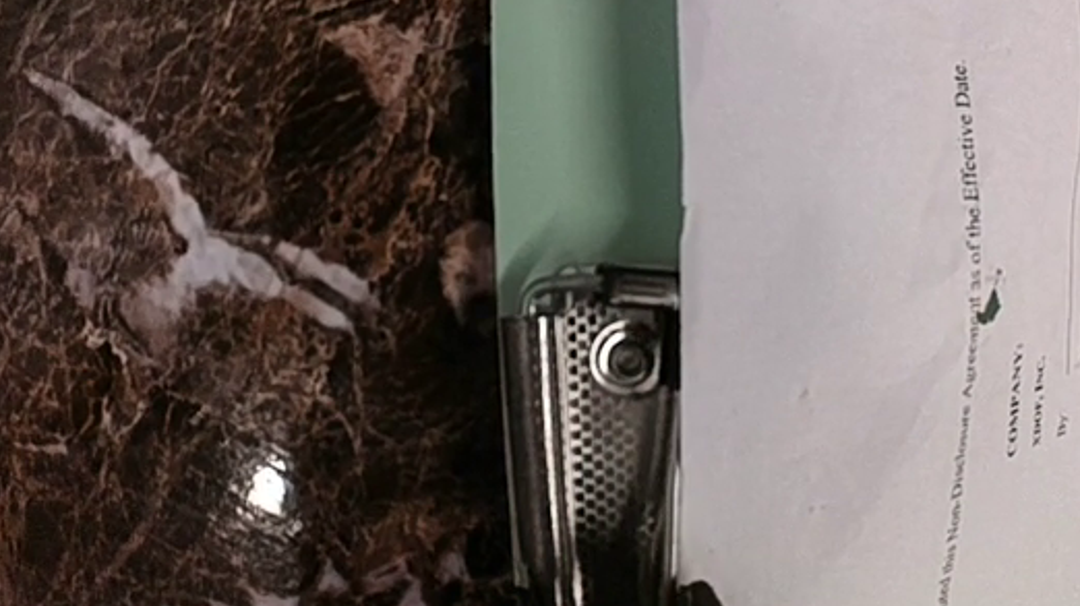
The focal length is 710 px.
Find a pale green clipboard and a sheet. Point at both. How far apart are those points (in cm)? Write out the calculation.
Pale green clipboard: at (588, 120), depth ≈ 9.6 cm
Sheet: at (977, 271), depth ≈ 10.6 cm
Offset in the image plane ≈ 6.8 cm
Depth offset = 10.6 - 9.6 = 1.0 cm
Distance = sqrt(offset in the image plane^2 + depth offset^2) = sqrt(6.8^2 + 1.0^2) = 6.9 cm
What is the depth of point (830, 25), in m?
0.101
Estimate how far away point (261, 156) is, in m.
0.098
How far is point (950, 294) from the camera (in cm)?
10.5
